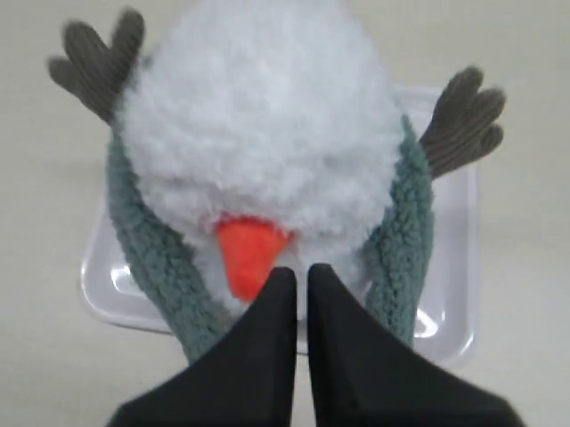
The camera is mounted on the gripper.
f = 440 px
The camera sees pixel [443, 386] at a depth of 6.0 centimeters.
The camera sees the snowman @ [268, 133] at a depth of 14.7 centimeters.
The camera sees the tray @ [454, 303] at a depth of 30.1 centimeters.
The camera sees the scarf @ [152, 250] at a depth of 19.6 centimeters.
